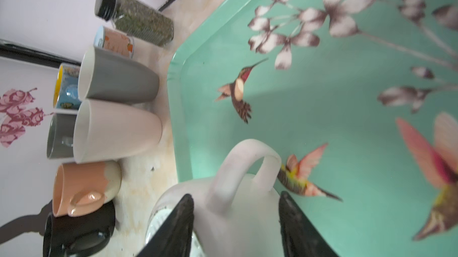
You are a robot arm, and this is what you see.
### Was the camera aimed too far right to have the spice jar located at (136, 16) centred?
Yes

### Pulled directly away from the camera, would the spice jar located at (136, 16) lead the way ahead of the handle located at (245, 165)?
Yes

### Project the centers of the spice jar located at (136, 16) and the handle located at (245, 165) onto the image's horizontal axis. Which end of the resulting interval, left or right, comes from the spice jar located at (136, 16)?
Left

### Does the handle located at (245, 165) fail to be farther from the lens than the spice jar located at (136, 16)?
Yes

### Suppose the gripper picks items starting from the bottom of the frame and working up. Which of the handle located at (245, 165) or the spice jar located at (136, 16) does it pick second?
The spice jar

